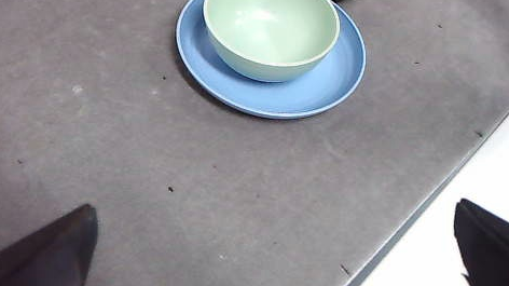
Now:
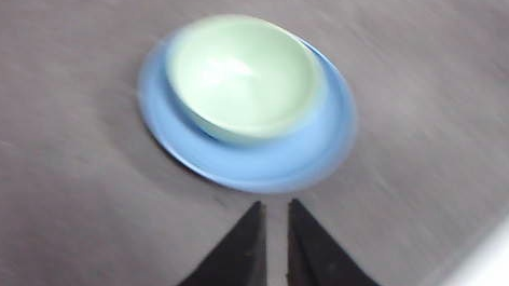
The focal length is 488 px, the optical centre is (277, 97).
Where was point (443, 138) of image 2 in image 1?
[396, 104]
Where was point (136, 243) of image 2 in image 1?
hidden
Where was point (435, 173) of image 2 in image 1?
[389, 139]
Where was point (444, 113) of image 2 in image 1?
[395, 80]
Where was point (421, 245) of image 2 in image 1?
[380, 210]
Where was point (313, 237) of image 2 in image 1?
on the gripper
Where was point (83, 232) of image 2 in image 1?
hidden
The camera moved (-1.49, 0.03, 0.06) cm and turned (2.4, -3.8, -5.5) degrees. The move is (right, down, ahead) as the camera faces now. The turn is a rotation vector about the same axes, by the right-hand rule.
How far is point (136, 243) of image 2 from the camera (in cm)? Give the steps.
Match in image 1: hidden, so can't triangulate
Estimated depth ≈ 38.3 cm
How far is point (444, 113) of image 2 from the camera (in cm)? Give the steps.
Match in image 1: (395, 80)
Lens distortion: small
Corrected for the turn = (395, 80) rotated by (-2.4, 3.8, 5.5) degrees = (430, 113)
Shift in x = 430 - 444 = -14 px
Pixels from centre = 430 - 277 = 153 px
Depth = (focal length * move right - pixels from centre * move ahead) / shift = (488 * (-1.49) - 153 * 0.06) / (-14) = (-727.12 - 9.18) / (-14) = -736.3 / (-14) = 52.6 cm
